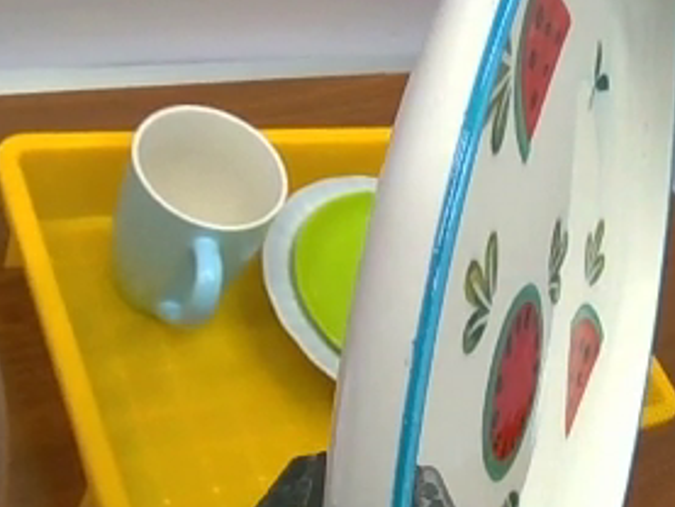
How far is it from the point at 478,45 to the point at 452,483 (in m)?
0.09

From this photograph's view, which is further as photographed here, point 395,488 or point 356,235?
point 356,235

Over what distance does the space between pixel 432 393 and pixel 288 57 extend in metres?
0.64

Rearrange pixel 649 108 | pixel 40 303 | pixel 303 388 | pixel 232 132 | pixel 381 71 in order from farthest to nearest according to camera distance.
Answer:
1. pixel 381 71
2. pixel 303 388
3. pixel 232 132
4. pixel 40 303
5. pixel 649 108

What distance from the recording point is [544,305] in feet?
0.71

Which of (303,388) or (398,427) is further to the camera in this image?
(303,388)

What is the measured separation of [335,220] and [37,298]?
0.20m

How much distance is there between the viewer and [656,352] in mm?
714

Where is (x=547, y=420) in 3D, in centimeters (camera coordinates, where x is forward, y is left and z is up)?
(24.8, -5.6, -4.5)

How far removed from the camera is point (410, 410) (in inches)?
4.30

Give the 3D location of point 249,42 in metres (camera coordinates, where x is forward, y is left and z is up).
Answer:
(0.744, 0.065, 0.159)

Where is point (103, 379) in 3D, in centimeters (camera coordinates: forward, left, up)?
(52.0, 12.5, -6.8)

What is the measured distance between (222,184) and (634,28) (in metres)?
0.32

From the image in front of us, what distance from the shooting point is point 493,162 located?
0.16 m

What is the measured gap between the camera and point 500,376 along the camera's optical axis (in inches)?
7.42

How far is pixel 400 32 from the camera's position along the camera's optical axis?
82.0cm

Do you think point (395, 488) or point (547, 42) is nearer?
point (395, 488)

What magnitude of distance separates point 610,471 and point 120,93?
19.01 inches

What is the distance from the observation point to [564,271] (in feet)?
0.76

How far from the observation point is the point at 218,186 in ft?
1.71

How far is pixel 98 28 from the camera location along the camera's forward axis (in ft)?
2.19

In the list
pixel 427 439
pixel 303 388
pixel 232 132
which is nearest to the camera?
pixel 427 439
